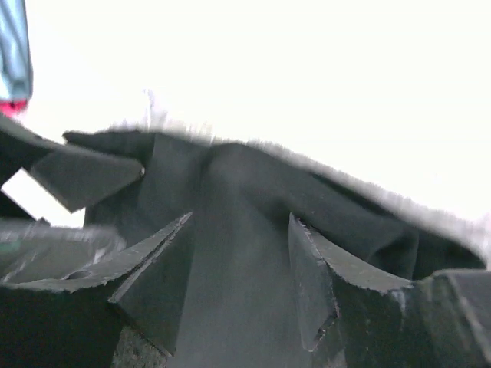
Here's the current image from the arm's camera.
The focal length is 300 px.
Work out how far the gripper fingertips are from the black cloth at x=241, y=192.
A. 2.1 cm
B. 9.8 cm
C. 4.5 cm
C
